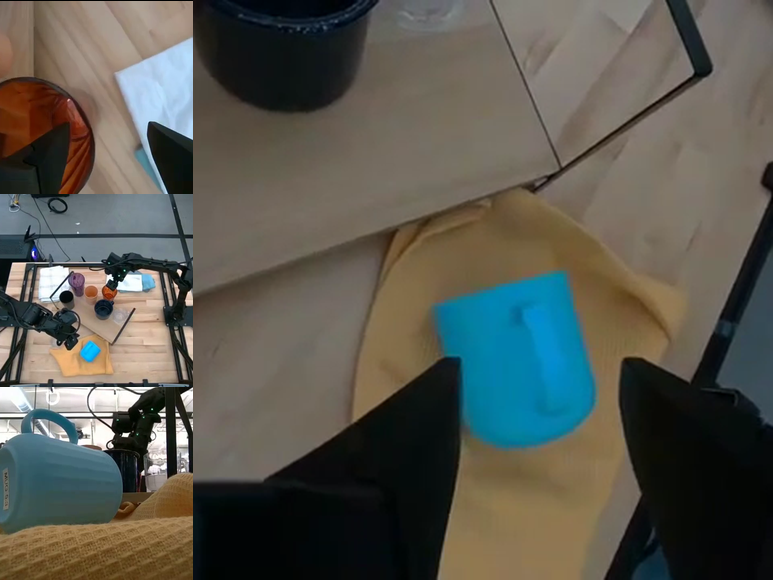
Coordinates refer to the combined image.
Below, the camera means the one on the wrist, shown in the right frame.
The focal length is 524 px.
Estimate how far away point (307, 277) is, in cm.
32.8
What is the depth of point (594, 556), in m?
0.37
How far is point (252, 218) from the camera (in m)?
0.28
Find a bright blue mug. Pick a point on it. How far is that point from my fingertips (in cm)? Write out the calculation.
Where the fingertips would meet: at (547, 385), depth: about 11.0 cm
Bright blue mug: at (521, 357), depth: about 28.1 cm
Ahead = object depth - fingertip depth = 28.1 - 11.0 = 17.1 cm
Right of the fingertips: about 0.1 cm
Down from the fingertips: about 1.4 cm
Distance = sqrt(ahead^2 + right^2 + down^2) = sqrt(17.1^2 + 0.1^2 + 1.4^2) = 17.2 cm
